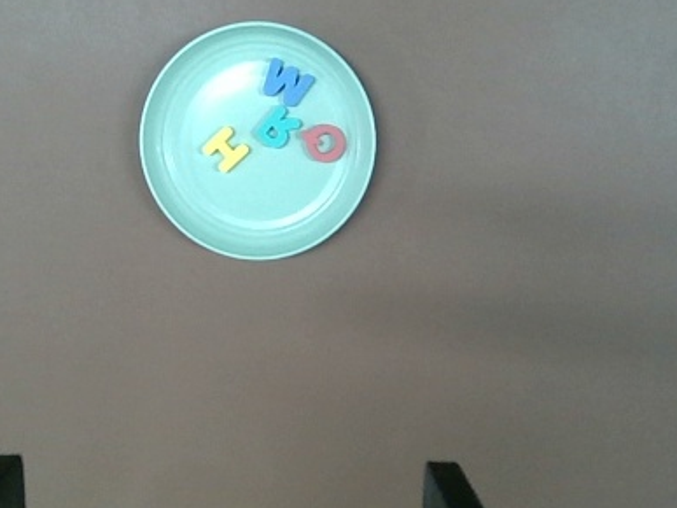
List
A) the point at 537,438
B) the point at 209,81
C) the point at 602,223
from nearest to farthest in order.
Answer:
1. the point at 209,81
2. the point at 602,223
3. the point at 537,438

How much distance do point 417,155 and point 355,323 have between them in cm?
16.2

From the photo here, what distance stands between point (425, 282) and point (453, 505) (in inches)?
19.57

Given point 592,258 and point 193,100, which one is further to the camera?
point 592,258

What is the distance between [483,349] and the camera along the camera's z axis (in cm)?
64.4

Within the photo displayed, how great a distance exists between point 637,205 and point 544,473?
267 mm

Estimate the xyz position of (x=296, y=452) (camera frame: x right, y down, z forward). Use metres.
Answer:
(-0.042, 0.193, 0.664)

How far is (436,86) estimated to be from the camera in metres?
0.59

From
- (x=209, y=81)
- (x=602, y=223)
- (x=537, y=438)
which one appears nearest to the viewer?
(x=209, y=81)

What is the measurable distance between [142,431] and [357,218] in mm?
297

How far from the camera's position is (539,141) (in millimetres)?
601

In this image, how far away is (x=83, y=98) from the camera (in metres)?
0.57

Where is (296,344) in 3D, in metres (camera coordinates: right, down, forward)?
(-0.040, 0.084, 0.636)

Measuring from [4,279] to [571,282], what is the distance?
20.56 inches

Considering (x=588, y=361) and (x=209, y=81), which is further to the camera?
(x=588, y=361)

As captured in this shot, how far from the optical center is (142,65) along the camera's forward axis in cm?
57.0

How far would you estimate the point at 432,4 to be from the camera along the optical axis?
57.0 cm

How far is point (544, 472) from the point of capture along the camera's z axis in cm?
67.6

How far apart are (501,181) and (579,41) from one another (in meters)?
0.13

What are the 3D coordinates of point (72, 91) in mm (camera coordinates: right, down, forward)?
(-234, -142, 572)

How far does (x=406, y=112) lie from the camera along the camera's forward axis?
590 mm

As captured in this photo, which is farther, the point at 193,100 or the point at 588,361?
the point at 588,361

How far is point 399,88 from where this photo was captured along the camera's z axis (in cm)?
58.5
